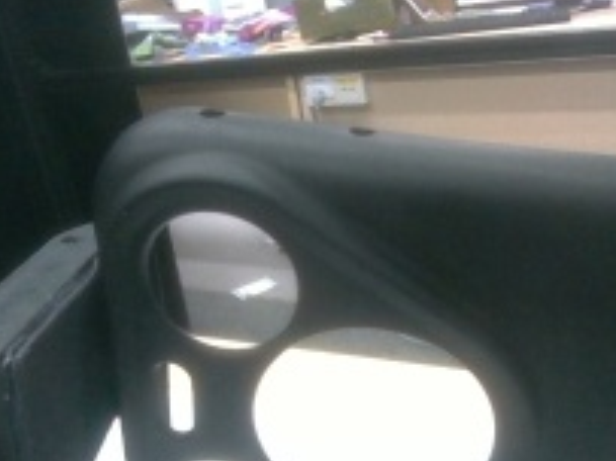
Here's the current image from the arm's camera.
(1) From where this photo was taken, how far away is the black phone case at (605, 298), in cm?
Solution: 7.3 centimetres
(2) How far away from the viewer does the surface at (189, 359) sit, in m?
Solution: 0.084 metres
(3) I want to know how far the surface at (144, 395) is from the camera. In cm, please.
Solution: 8.7 centimetres
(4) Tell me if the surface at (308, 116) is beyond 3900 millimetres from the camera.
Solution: no
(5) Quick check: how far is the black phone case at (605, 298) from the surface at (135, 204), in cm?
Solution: 5.4 centimetres
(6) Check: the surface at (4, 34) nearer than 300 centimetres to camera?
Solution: yes
